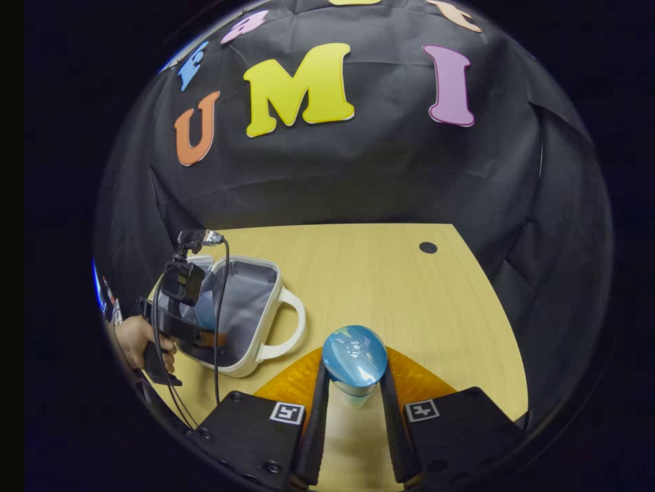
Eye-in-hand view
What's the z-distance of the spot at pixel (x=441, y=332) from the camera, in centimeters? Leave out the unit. 35.4
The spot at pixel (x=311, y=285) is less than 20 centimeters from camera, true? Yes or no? No.
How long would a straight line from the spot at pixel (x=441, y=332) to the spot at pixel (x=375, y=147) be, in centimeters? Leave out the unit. 54.1
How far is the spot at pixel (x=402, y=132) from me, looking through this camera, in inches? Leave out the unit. 20.1
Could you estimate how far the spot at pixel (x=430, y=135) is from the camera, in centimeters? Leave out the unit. 50.3
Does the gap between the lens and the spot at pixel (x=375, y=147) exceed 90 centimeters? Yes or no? No.
